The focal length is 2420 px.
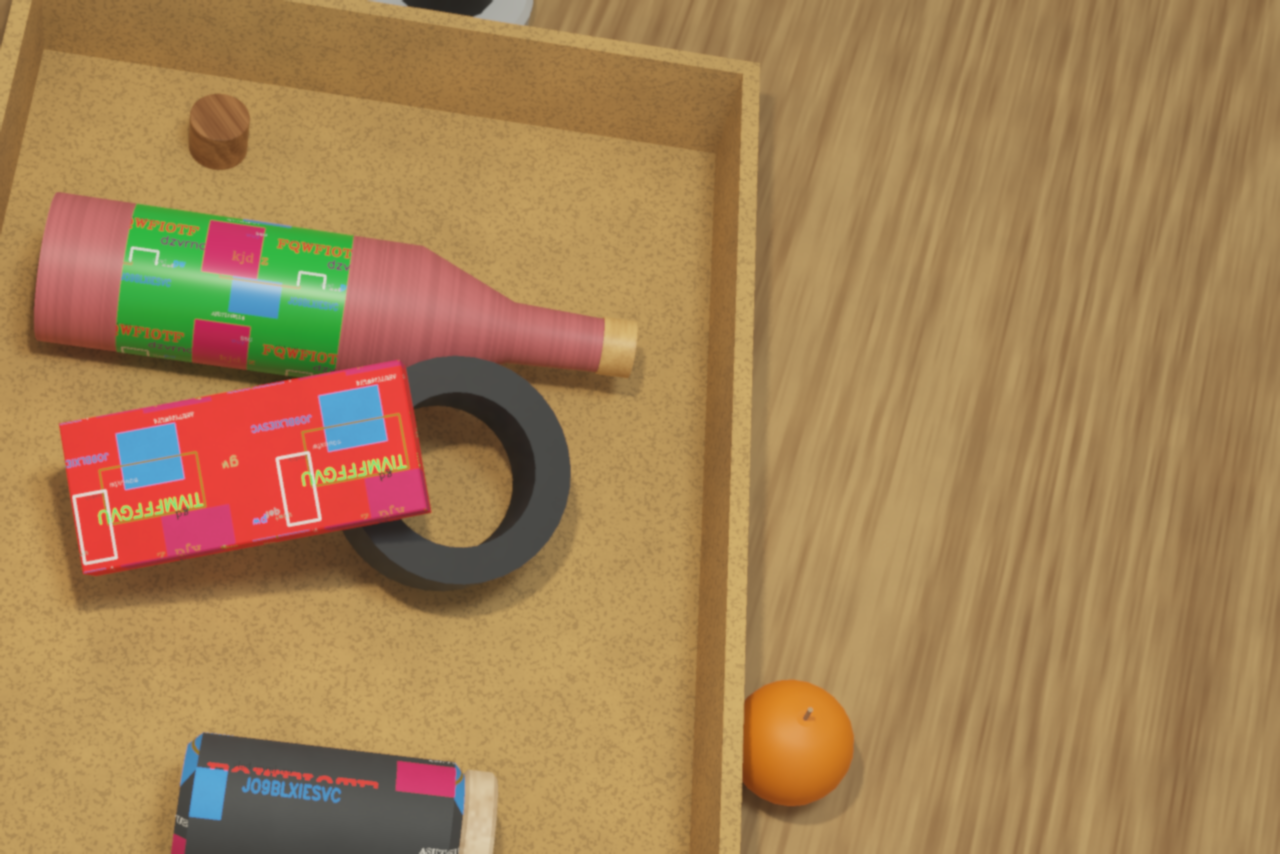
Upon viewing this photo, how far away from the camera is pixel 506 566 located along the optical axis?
46.18 inches

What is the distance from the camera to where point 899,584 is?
1267 mm

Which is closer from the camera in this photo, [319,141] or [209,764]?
[209,764]

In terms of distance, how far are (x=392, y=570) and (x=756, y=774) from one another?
202 millimetres

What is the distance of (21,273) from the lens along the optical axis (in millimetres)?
1262

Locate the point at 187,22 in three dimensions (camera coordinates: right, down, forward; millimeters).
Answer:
(-246, -220, 1316)

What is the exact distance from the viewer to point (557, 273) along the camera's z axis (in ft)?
4.35

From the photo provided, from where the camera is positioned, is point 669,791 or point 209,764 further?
point 669,791

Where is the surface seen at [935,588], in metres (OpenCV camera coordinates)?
(0.155, 0.085, 1.270)

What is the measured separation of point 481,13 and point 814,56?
210 millimetres

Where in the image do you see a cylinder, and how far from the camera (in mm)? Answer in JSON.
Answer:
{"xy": [218, 131], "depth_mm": 1300}

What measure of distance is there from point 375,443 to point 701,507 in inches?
8.25

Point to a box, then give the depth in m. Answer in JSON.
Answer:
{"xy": [244, 468], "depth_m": 1.129}

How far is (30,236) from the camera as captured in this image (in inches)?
50.20

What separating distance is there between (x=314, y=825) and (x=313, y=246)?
306 mm

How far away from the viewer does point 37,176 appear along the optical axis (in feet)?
4.25

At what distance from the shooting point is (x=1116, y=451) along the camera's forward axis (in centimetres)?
133.8

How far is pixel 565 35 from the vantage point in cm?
132.1

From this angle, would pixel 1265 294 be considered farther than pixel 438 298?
Yes
